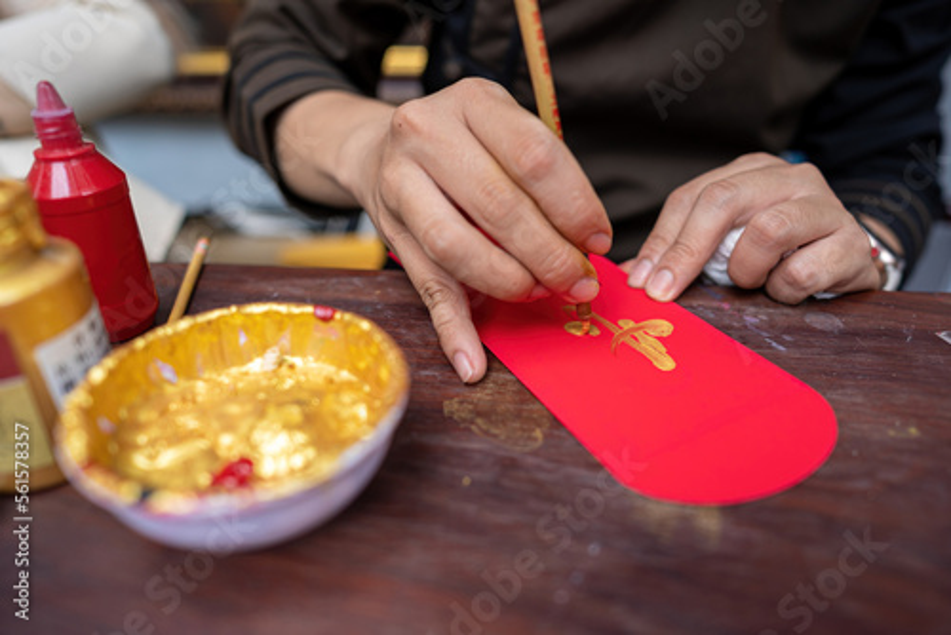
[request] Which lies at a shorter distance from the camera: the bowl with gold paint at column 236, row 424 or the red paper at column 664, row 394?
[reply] The bowl with gold paint is in front.
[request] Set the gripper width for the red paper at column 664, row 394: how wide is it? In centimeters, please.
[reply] About 7.3 cm.
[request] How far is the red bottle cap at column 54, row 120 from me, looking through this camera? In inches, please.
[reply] The red bottle cap at column 54, row 120 sits about 12.0 in away.
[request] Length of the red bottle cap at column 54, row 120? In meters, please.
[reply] Estimated 0.028 m.
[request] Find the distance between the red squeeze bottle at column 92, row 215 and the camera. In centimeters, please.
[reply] 31.7 cm or so.
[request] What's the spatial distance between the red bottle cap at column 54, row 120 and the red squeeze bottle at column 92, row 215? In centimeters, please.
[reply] ~3.9 cm
